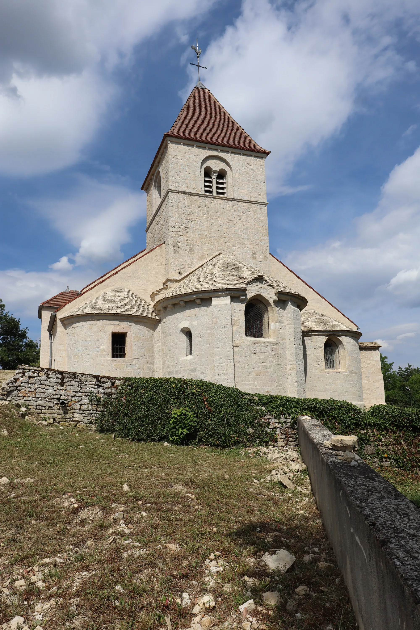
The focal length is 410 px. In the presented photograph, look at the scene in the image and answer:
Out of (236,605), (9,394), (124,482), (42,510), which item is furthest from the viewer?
(9,394)

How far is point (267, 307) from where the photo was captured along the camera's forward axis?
1730 cm

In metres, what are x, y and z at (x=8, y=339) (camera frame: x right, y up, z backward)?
(-22.77, -2.74, -46.50)

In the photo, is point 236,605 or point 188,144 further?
point 188,144

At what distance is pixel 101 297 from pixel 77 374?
631cm

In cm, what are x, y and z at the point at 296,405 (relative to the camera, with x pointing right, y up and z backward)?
(245, -256, -1164)

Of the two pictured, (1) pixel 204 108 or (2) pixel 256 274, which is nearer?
(2) pixel 256 274

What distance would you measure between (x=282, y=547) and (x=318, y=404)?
7.09 metres

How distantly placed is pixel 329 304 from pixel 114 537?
20.2m

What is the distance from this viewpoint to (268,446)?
1134cm

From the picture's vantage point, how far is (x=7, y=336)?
153 feet

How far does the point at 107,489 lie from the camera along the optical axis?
6746mm

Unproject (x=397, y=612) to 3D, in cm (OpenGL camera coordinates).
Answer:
(98, -155, -215)

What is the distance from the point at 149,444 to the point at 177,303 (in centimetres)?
710

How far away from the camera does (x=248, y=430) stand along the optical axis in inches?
463

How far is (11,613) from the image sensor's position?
12.4 ft

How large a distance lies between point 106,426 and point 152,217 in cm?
1575

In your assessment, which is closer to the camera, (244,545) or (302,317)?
(244,545)

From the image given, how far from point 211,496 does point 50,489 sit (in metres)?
2.61

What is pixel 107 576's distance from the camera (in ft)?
14.0

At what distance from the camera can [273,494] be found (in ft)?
23.3

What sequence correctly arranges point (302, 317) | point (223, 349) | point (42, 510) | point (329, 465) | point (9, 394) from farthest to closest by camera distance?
point (302, 317), point (223, 349), point (9, 394), point (42, 510), point (329, 465)

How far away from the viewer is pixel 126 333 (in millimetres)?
18156
